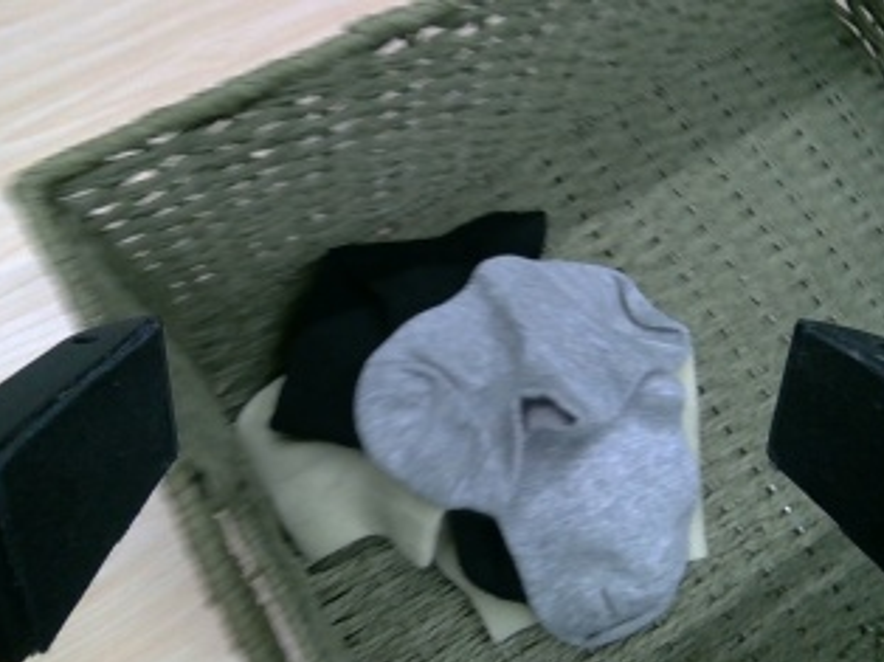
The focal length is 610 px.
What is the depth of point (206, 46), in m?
0.30
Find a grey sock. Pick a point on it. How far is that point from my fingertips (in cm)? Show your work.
Where the fingertips would meet: pixel (485, 349), depth ≈ 11.2 cm
Grey sock: pixel (519, 390), depth ≈ 21.0 cm
Forward = object depth − fingertip depth = 21.0 − 11.2 = 9.8 cm
Right of the fingertips ≈ 2.0 cm
Down from the fingertips ≈ 1.6 cm
Distance = √(forward² + right² + down²) = √(9.8² + 2.0² + 1.6²) = 10.1 cm
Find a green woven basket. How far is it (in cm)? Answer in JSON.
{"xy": [722, 153], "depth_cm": 30.0}
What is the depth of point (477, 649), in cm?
23.2
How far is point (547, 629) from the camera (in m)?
0.21
